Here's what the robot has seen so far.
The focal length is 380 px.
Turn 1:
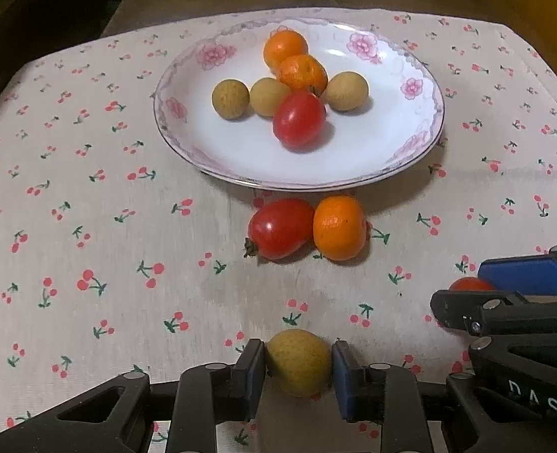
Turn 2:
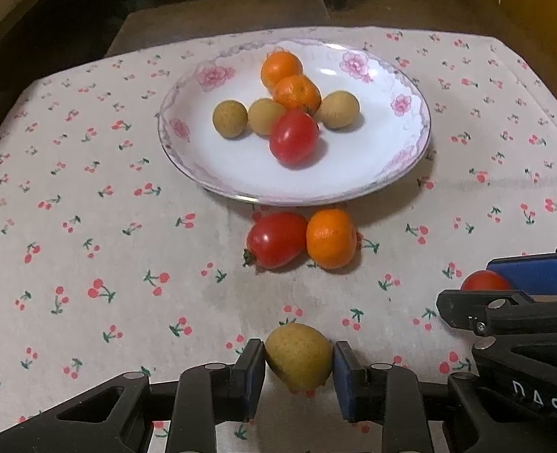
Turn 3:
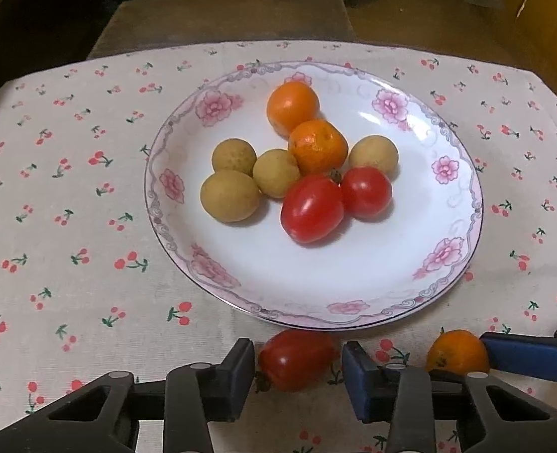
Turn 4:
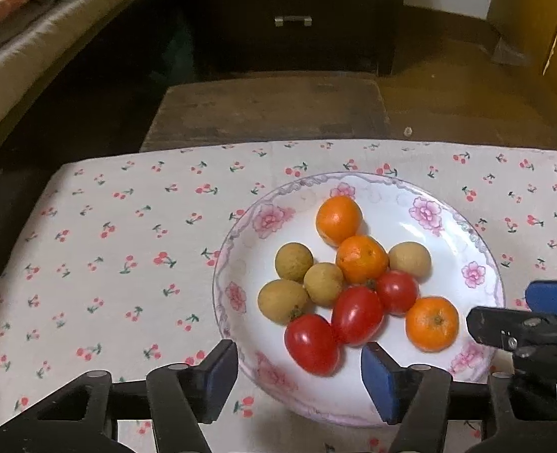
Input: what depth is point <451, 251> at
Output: 9.9 inches.
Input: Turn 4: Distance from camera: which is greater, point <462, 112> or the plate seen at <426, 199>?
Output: Point <462, 112>.
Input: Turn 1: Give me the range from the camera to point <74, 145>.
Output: 9.8 inches.
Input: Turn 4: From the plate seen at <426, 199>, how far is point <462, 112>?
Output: 30.4 inches.
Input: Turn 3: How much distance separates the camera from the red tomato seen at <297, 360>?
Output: 5.9 inches.
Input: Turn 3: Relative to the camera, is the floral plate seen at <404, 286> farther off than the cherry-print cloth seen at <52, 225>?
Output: Nope.
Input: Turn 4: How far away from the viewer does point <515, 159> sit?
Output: 13.1 inches.
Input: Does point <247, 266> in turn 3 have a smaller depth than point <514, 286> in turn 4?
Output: Yep.
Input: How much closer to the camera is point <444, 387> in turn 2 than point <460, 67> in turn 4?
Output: 38.0 inches.
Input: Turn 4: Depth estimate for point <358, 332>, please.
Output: 8.1 inches.
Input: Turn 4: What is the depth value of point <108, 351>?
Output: 8.9 inches.
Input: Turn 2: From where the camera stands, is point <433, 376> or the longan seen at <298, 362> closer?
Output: The longan seen at <298, 362>.
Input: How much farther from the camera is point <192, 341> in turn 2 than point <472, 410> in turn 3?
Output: 4.6 inches.
